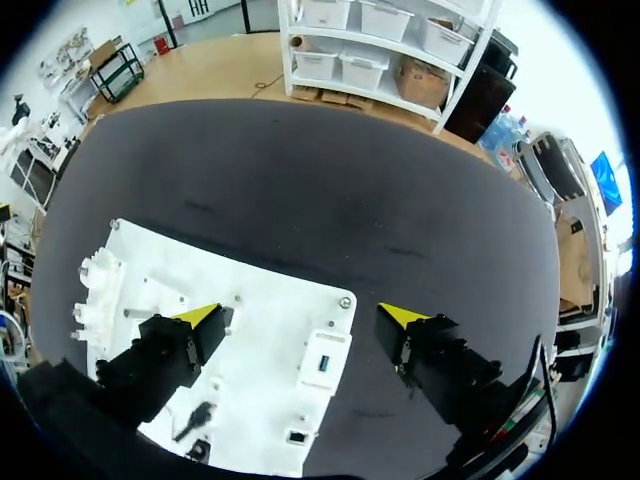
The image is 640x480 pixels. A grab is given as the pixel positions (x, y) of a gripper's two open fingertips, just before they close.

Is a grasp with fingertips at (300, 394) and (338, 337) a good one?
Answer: No

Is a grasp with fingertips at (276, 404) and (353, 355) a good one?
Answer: No

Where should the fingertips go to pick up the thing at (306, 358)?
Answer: [[289, 350], [353, 364]]

